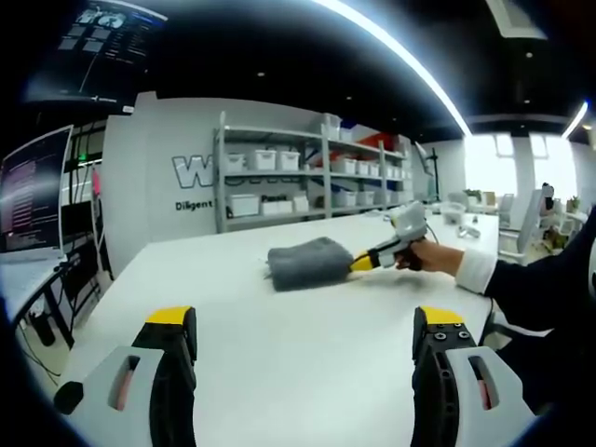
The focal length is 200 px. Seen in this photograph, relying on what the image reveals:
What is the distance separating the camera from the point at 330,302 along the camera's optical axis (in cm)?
33.9

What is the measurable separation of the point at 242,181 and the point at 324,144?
131.3cm

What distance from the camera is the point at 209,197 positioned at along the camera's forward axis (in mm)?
2545

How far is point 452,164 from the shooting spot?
14.659ft

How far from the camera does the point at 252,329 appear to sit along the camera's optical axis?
26.4cm

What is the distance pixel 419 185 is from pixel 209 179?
217.11 inches

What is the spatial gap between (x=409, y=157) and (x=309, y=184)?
10.414ft

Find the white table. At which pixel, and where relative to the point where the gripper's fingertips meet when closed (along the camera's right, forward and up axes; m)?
(279, 345), offset (-0.027, 0.105, -0.116)

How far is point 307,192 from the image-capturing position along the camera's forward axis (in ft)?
10.831

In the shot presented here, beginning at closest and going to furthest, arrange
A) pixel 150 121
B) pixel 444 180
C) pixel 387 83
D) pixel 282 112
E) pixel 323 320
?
pixel 323 320 → pixel 150 121 → pixel 387 83 → pixel 282 112 → pixel 444 180

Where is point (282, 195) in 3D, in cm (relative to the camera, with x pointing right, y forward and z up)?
(-30.3, 316.0, 44.1)

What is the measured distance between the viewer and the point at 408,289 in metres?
0.348

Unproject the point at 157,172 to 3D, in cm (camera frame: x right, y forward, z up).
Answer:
(-192.9, 207.9, 66.7)

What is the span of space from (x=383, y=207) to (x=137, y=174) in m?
4.121

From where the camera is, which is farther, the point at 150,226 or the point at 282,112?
the point at 282,112

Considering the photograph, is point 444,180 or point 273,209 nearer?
point 273,209

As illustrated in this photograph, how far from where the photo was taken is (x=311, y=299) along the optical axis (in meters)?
0.355

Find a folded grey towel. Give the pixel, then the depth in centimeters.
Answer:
[308, 263], 42.7 centimeters

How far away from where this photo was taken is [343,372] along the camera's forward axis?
17.2 cm
